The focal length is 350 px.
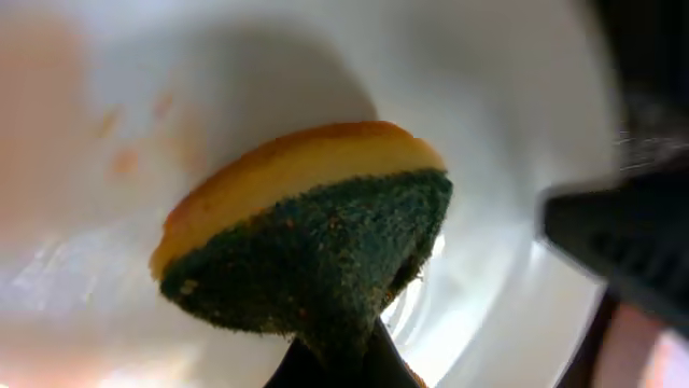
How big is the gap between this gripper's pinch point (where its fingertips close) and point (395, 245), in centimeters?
3.4

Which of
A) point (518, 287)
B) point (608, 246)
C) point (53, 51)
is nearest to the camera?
point (53, 51)

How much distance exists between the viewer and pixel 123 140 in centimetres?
6.8

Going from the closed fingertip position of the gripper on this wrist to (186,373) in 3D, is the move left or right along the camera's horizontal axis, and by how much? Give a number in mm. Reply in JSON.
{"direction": "left", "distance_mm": 42}

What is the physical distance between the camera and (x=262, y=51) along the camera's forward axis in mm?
71

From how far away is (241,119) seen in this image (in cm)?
7.4

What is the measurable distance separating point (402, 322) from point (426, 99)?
0.069 metres

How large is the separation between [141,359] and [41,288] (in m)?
0.030

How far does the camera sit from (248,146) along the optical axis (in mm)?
76

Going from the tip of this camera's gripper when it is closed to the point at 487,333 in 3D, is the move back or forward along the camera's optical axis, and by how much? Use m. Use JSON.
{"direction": "forward", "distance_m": 0.039}

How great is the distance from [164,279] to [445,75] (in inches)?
3.23

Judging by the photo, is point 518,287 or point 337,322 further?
point 518,287

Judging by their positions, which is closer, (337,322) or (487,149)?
(337,322)

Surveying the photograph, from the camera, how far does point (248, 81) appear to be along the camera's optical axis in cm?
7.2

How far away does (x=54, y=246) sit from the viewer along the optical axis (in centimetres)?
7.0

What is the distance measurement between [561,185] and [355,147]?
87 mm

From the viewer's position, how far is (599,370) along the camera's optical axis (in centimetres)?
17.4

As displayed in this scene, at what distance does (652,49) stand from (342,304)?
0.445 ft

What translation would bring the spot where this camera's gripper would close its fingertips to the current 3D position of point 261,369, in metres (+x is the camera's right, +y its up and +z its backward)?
(-0.024, -0.017, -0.006)

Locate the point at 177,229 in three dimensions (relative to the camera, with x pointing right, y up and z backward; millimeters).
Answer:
(-36, -7, -74)

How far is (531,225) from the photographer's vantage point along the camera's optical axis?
12.3 cm

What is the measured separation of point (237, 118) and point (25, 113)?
0.036m

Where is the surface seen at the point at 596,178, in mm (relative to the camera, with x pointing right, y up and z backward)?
(93, 6, -128)

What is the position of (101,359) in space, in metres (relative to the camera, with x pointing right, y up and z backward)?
(-0.059, -0.040, -0.084)

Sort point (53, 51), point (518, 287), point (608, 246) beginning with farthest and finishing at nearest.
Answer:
point (518, 287) > point (608, 246) > point (53, 51)

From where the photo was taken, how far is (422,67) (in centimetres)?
8.6

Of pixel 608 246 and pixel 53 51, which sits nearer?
pixel 53 51
